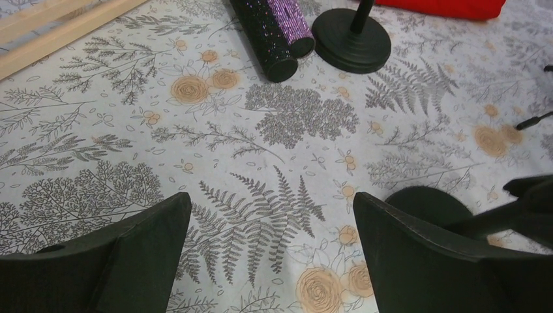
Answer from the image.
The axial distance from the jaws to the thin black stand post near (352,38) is 268 mm.
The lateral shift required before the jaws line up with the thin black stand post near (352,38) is 98 mm right.
